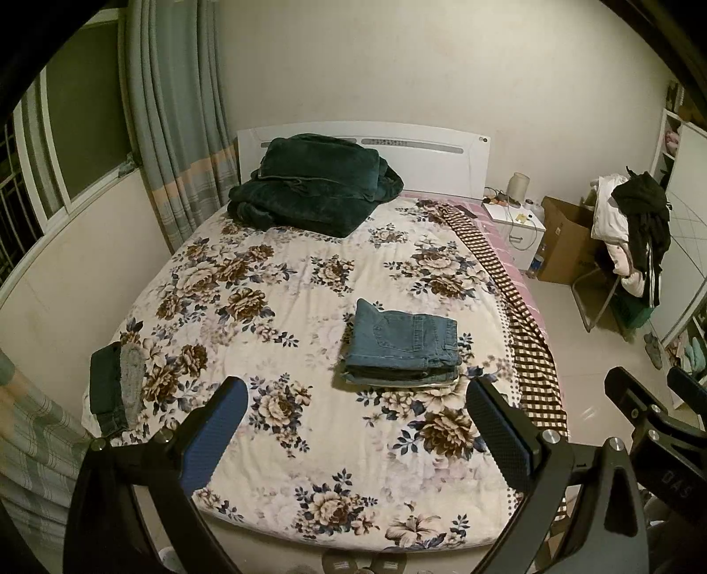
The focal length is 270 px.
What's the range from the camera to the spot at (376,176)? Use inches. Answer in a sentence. Seen from the camera, the spot at (376,176) lies at a depth of 59.7 inches.
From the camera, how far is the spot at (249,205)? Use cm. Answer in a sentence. The spot at (249,205) appears at a camera distance of 127.6 centimeters.
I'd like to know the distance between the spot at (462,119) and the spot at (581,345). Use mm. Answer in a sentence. A straight line from the spot at (462,119) to the spot at (581,345) would be 1757 millimeters long.
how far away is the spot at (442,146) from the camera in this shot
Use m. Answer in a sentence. The spot at (442,146) is at a depth of 1.544 meters.
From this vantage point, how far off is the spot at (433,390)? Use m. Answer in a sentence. Relative to the camera, the spot at (433,390) sits at a depth of 0.723 meters.
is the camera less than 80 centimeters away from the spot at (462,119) nope
